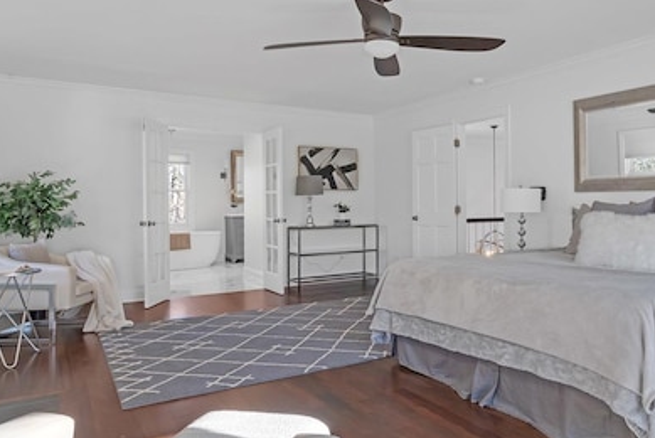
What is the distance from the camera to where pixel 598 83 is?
4.41 metres

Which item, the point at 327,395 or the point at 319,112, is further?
the point at 319,112

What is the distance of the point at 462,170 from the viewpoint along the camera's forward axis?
6382 mm

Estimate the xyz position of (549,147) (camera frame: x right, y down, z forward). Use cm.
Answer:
(209, -67, 490)

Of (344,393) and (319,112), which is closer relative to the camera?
(344,393)

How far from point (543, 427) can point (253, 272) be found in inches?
243

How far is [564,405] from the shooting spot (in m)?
2.41

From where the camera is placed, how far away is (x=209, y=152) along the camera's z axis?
10.4 meters

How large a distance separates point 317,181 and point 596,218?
4102 millimetres

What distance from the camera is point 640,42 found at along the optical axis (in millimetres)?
4003

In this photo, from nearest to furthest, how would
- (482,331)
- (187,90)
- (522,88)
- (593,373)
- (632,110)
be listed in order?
(593,373) → (482,331) → (632,110) → (522,88) → (187,90)

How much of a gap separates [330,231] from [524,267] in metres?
4.69

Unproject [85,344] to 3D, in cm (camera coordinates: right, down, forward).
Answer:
(-187, 99, 472)

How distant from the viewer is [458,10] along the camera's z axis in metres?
3.53

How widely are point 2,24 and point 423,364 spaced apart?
3.77 metres

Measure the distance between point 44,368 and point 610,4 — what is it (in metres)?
4.51

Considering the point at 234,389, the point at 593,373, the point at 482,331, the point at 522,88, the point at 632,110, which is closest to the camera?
the point at 593,373

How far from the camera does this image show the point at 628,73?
4.15m

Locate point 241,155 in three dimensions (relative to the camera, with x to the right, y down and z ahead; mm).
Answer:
(-1529, -1175, 10552)

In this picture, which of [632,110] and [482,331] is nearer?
[482,331]

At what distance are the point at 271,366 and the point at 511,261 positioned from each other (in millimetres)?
1742

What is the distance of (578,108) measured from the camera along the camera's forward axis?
4.58 m

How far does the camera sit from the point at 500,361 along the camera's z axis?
274cm
